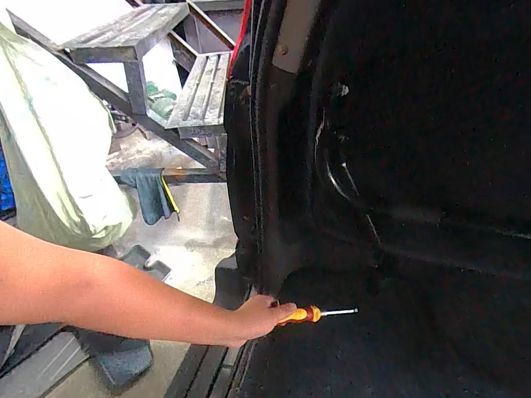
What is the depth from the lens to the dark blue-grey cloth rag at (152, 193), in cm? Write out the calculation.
Edge pixels: (131, 167), (154, 224)
True span across the view ~ 27.8 cm
Span in the image = sqrt((154 - 131)**2 + (224 - 167)**2) = 61 px
Focal length ~ 300 px
Distance from the camera = focal length * true span / span in the image = 300 * 27.8 / 61 = 136.7 cm
